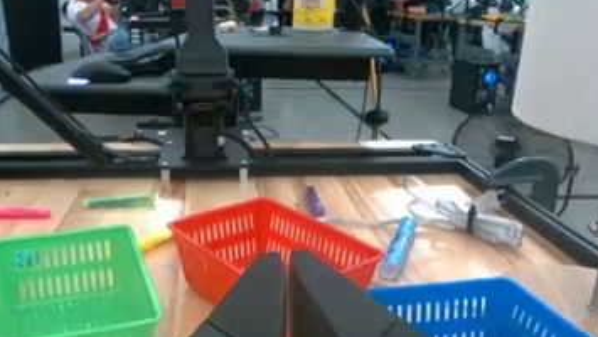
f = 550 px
The camera is separated from pixel [457, 233] by 61 centimeters.
Pixel [401, 83] and pixel [81, 189] are 569 centimeters apart.
The real-world distance between pixel [406, 326] and pixel [128, 182] is approximately 69 centimeters.
The nearer to the camera, of pixel [406, 326] and pixel [81, 189], is pixel [406, 326].
The segment joining pixel [12, 176] and pixel [457, 233] has a length of 58 centimeters.
Of pixel [128, 182] and pixel [435, 71], the one with the larger depth is pixel [435, 71].
Of pixel [401, 83] and pixel [12, 176], the shallower in depth is pixel [12, 176].
